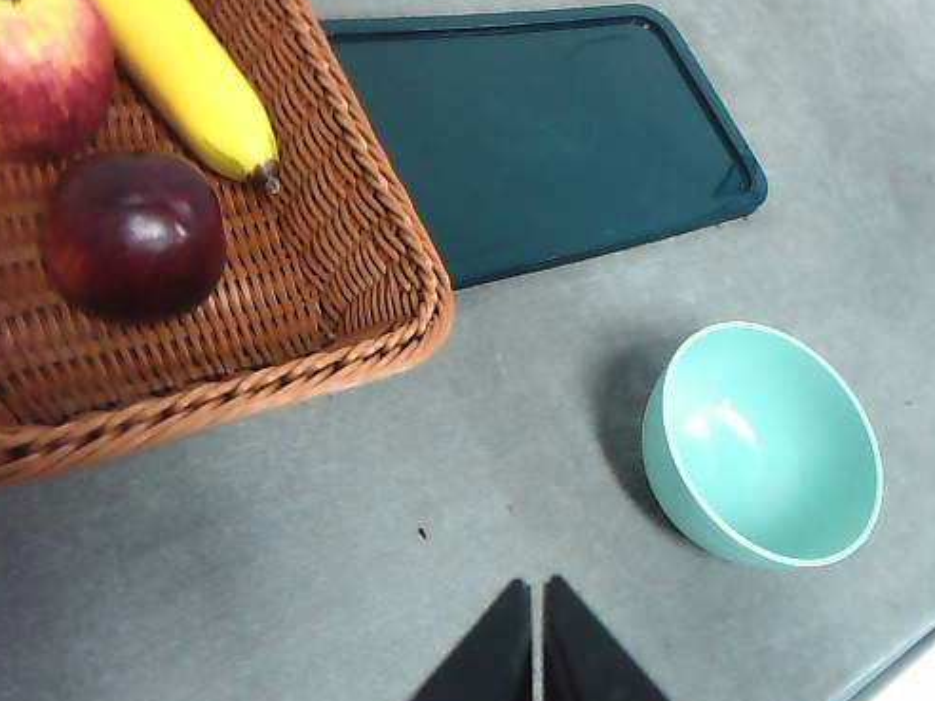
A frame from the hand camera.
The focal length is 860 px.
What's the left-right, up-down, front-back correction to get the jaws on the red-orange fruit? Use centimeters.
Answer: Estimate: 18.4 cm left, 7.8 cm up and 21.7 cm forward.
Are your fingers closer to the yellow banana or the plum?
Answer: Go with the plum.
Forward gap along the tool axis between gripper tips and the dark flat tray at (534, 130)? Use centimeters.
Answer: 40.7 cm ahead.
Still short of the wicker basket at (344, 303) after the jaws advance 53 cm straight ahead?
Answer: No
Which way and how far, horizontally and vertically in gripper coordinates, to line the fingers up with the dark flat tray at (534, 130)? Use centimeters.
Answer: Aligning the claw with the dark flat tray at (534, 130) in the gripper's own frame takes 0.3 cm left and 4.1 cm up.
